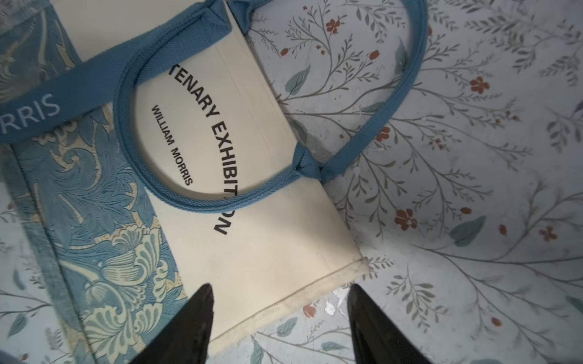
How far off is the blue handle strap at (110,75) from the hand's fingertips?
around 23 cm

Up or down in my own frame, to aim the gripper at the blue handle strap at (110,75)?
up

